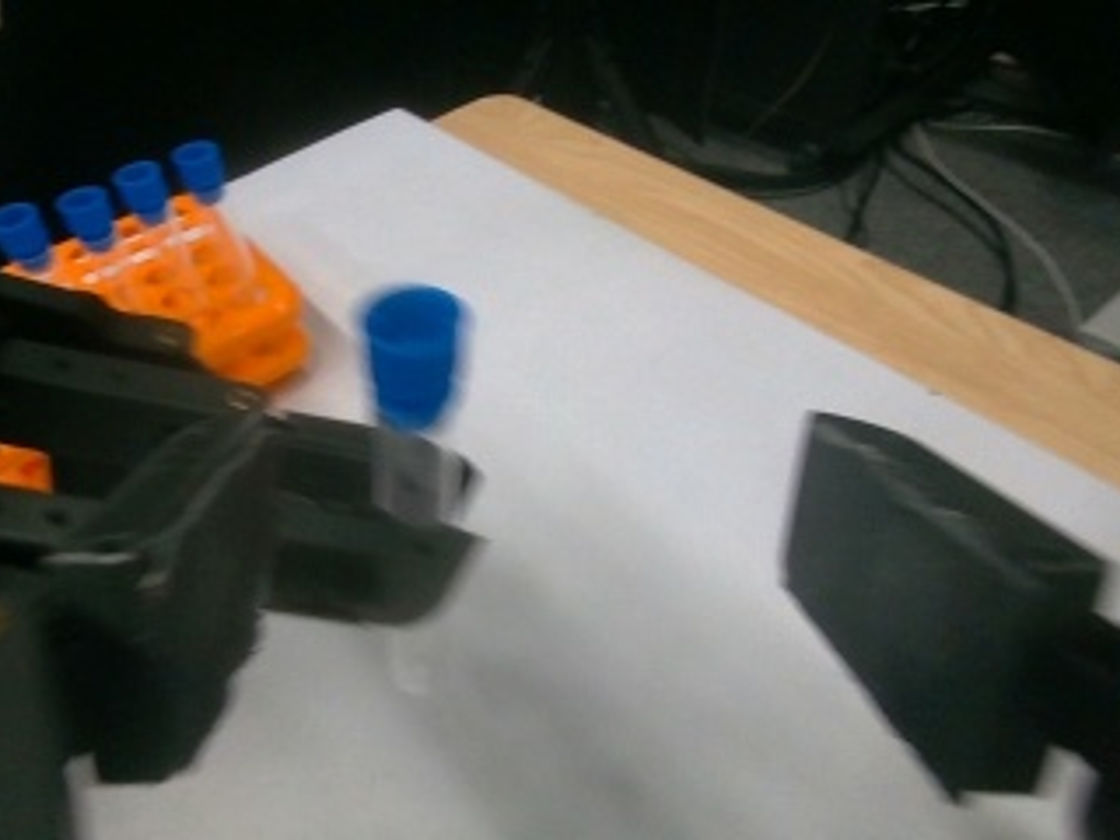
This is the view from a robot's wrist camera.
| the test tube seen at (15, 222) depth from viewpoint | 10.4 inches |
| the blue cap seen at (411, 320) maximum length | 0.8 inches |
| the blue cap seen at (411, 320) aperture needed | 0.5 inches |
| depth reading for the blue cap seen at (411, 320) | 4.5 inches |
